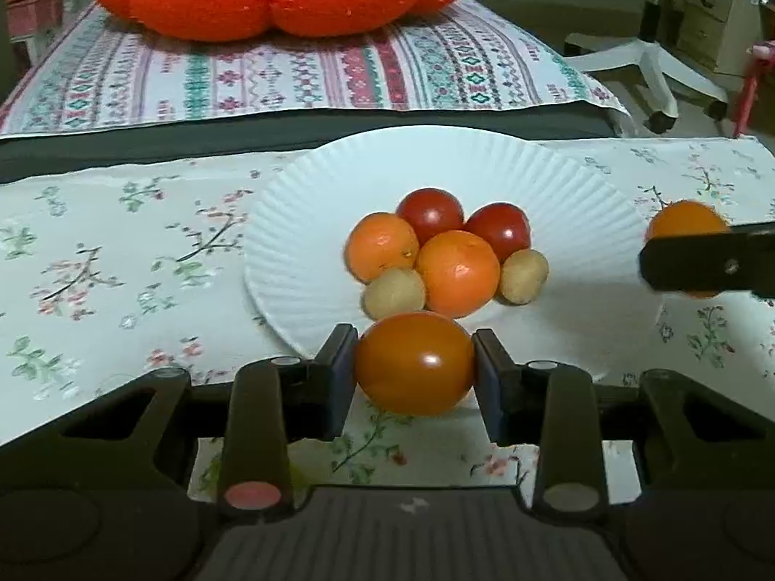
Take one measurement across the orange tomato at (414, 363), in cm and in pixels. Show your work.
Real size ≈ 2.9 cm
Edges: (414, 311), (414, 417)
Apparent size = 417 − 311 = 106 px
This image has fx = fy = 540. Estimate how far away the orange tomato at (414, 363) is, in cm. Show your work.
Depth = focal length × real size ÷ apparent size = 540 × 2.9 ÷ 106 = 14.8 cm
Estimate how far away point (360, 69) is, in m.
0.407
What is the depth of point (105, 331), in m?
0.238
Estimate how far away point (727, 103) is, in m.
1.428
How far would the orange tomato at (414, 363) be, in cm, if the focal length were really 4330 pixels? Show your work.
Depth = focal length × real size ÷ apparent size = 4330 × 2.9 ÷ 106 = 118.5 cm
